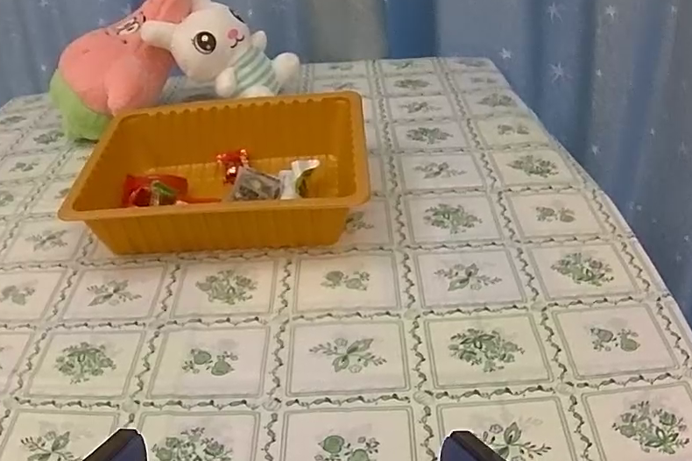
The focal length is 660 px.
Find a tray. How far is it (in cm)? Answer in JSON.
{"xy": [222, 219], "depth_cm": 55.5}
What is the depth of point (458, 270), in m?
0.537
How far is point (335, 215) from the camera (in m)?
0.549
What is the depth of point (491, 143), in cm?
70.6
